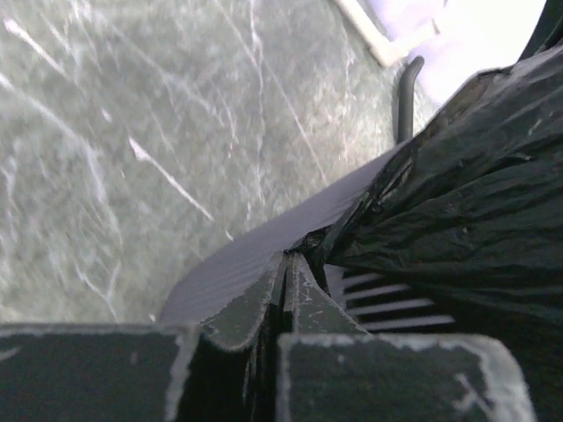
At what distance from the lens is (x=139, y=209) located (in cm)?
31.6

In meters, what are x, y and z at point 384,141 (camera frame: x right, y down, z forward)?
(0.168, -0.112, 0.613)

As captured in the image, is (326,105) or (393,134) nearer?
(326,105)

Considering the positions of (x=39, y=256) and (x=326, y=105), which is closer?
(x=39, y=256)

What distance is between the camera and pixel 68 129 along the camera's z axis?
0.30 metres

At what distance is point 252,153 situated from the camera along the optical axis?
0.42 m

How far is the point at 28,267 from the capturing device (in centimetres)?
25.7

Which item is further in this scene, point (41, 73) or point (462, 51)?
point (462, 51)

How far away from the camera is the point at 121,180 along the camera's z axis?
1.030 ft

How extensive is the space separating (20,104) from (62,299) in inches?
5.55

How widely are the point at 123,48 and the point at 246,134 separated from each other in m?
0.14

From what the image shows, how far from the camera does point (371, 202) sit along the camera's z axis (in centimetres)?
16.0

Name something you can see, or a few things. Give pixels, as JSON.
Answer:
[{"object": "bag", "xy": [534, 174]}, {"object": "bin wall", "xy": [231, 273]}]

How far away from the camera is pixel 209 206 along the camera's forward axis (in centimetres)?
36.1

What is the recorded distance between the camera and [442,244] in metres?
0.14

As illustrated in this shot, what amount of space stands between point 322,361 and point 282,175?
40.7cm

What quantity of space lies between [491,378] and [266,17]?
54.2 centimetres

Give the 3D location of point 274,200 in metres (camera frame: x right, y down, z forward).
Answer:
(-0.007, -0.011, 0.416)
